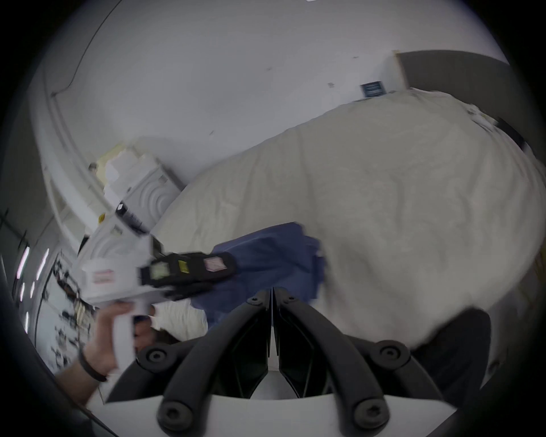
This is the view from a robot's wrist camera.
Question: Quick one: depth of the spot at 137,217?
Answer: 36.6 inches

Question: What distance separates the spot at 270,118 from the camera?
Answer: 41.3 inches

Question: Which one is deeper in the image, the spot at 141,265 or the spot at 153,230?
Answer: the spot at 153,230

Question: Which lies at the greater depth: the spot at 327,287 or the spot at 217,83?
Answer: the spot at 217,83

Question: Say the depth of the spot at 269,76.
Answer: 32.7 inches

